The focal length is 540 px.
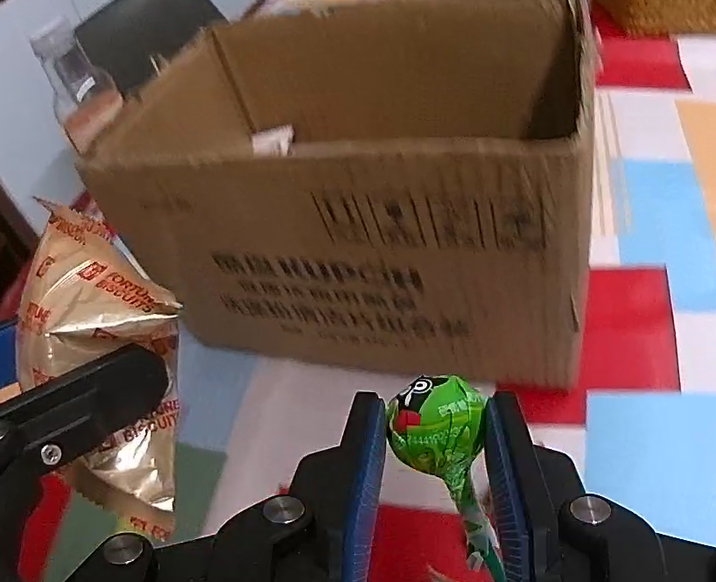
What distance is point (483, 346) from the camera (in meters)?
0.238

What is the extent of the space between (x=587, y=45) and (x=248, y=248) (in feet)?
0.539

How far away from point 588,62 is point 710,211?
197mm

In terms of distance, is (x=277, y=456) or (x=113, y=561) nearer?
(x=113, y=561)

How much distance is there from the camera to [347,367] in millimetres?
305

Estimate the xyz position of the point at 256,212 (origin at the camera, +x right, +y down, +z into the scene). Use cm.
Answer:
(-4.1, -3.1, 21.1)

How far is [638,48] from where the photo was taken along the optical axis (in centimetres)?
43.4

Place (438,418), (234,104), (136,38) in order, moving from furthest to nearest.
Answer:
(136,38) → (234,104) → (438,418)

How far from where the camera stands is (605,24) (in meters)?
0.482

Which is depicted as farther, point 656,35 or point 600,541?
point 656,35

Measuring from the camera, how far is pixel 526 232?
17.2cm

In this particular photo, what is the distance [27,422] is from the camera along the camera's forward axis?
98mm

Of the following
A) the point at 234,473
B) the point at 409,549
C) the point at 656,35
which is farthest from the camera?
the point at 656,35

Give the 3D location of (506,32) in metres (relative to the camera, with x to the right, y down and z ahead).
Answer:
(0.076, -0.137, 0.256)

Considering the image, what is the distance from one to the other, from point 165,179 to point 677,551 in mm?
215

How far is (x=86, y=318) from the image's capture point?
11.8 cm

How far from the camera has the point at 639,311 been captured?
271mm

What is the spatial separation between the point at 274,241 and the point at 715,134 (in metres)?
0.344

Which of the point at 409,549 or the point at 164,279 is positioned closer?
the point at 409,549

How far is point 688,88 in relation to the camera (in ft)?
1.248

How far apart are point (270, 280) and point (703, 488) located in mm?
225

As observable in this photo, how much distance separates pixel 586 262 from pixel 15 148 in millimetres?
1110

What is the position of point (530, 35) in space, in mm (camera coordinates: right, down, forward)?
(88, -135, 252)
